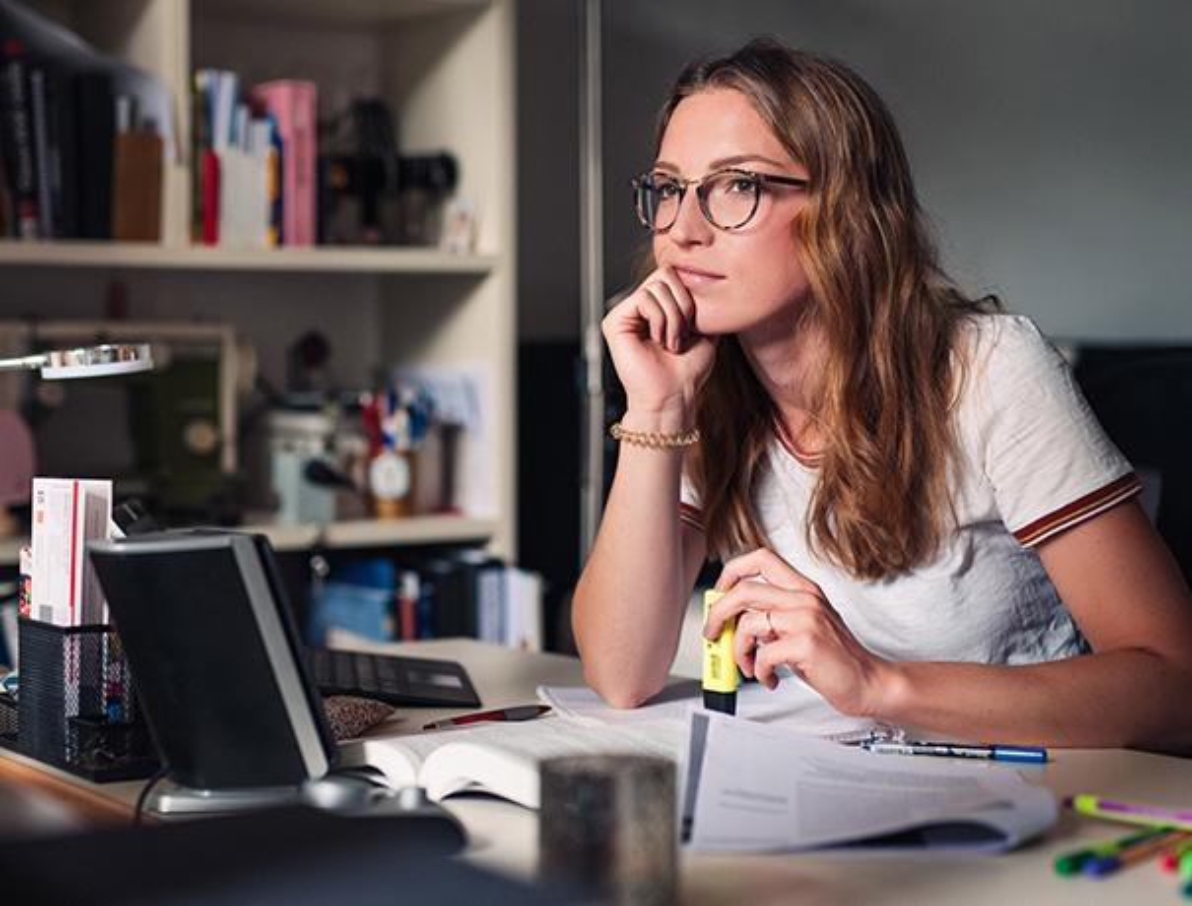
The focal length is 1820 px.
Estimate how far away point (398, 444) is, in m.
3.318
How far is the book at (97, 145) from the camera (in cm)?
297.7
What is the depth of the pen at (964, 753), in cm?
137.3
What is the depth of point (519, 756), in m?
1.343
